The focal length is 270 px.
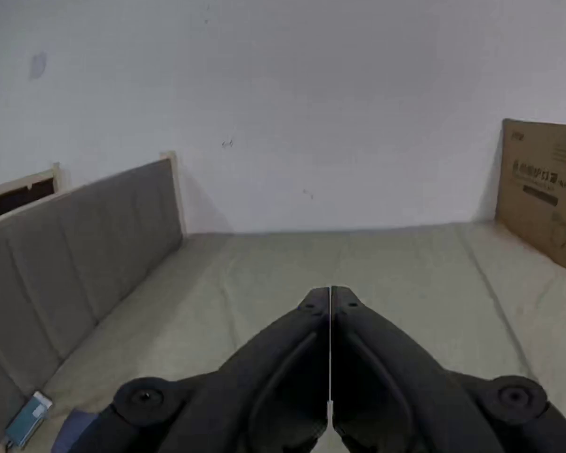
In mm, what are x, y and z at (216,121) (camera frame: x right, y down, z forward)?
(-289, -428, 1049)

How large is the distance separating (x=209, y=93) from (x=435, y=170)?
3.367 feet

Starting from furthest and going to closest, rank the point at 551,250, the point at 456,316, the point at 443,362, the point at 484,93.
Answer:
the point at 484,93, the point at 551,250, the point at 456,316, the point at 443,362

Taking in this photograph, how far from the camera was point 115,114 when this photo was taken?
3.593ft

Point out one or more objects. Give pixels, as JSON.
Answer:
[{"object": "folded blue shirt", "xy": [72, 438]}]

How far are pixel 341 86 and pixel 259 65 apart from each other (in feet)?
1.127

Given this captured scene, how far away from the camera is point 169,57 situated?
965mm

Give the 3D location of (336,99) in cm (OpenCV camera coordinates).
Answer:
(20.3, -49.7, 94.9)

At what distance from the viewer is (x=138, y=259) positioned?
0.858 metres

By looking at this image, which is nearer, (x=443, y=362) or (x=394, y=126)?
(x=443, y=362)

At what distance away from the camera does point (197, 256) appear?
102.1cm

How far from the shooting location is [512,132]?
0.820 meters

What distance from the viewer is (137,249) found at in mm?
858

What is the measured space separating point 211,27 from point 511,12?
139.6 centimetres

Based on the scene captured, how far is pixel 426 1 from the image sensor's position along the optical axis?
71.1 centimetres

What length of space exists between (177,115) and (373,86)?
33.17 inches

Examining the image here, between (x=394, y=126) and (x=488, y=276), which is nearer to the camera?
(x=488, y=276)

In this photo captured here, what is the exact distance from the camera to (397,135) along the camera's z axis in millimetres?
969
